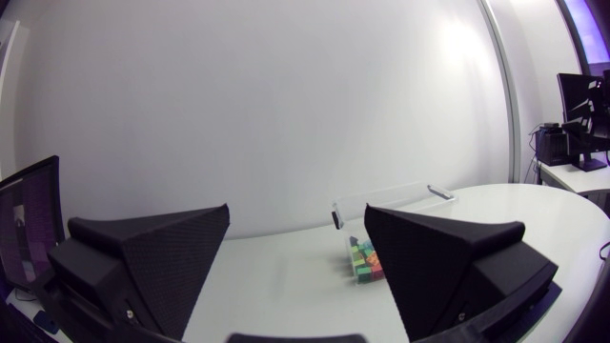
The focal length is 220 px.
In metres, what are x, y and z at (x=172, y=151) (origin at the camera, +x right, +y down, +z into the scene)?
(-0.475, -0.013, 0.739)

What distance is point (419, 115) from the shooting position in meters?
0.821

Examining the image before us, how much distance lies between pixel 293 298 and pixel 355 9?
3.465 ft

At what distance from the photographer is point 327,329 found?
0.306 meters

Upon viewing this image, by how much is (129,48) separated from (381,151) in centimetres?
120.9

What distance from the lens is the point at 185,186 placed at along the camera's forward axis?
0.754m

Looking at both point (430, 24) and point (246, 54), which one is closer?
point (246, 54)

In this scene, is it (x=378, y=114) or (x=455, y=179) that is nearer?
(x=378, y=114)

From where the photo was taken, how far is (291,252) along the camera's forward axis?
630mm

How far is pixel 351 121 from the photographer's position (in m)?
0.794

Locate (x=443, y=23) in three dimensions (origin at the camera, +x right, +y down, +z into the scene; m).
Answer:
(0.800, -0.716, 0.802)

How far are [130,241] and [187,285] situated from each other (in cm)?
3.1

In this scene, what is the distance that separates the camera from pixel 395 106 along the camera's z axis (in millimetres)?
807

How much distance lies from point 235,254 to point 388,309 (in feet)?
1.668

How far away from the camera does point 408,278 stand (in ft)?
0.201

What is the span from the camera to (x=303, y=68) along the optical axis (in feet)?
2.498

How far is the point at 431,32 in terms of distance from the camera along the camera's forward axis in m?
0.799

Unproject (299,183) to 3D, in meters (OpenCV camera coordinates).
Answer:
(0.014, 0.104, 0.794)

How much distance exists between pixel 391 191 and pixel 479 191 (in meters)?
0.618

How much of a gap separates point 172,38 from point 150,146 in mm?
457

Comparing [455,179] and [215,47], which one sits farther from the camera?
[455,179]
